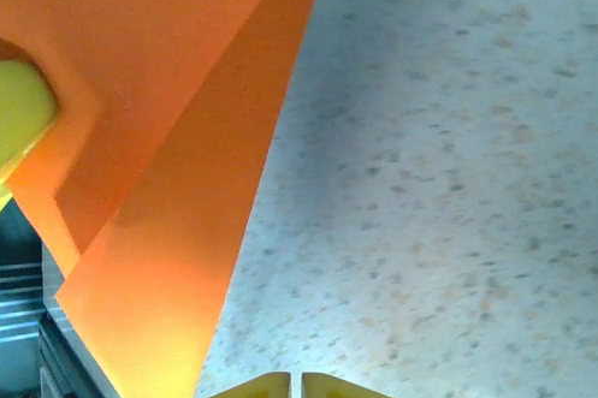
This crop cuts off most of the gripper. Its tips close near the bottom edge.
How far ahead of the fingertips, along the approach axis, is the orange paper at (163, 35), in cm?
4.1 cm.

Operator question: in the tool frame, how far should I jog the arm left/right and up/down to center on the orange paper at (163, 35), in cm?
Left 2.9 cm; up 6.3 cm.

